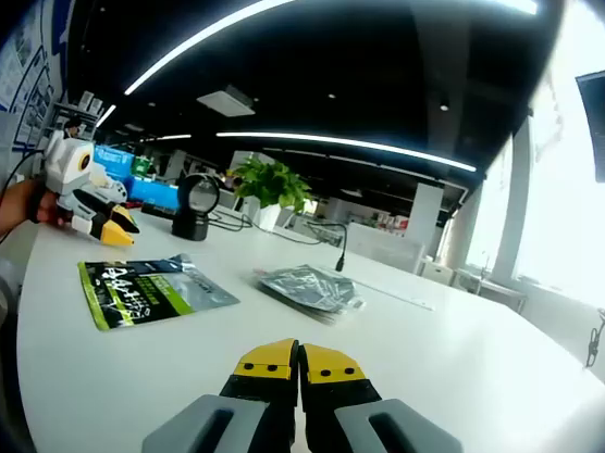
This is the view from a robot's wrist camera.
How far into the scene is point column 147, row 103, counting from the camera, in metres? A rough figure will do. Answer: Its depth is about 4.07 m.
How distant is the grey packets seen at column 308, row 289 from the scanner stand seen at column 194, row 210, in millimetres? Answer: 281 mm
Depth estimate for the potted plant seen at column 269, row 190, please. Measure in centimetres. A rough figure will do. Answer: 96 cm.
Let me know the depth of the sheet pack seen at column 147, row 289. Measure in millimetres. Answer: It's roughly 176 mm from the lens.
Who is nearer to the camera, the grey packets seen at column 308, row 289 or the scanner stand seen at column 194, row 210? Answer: Pretty sure it's the grey packets.
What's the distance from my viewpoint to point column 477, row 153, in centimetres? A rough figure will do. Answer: About 279 cm from the camera.
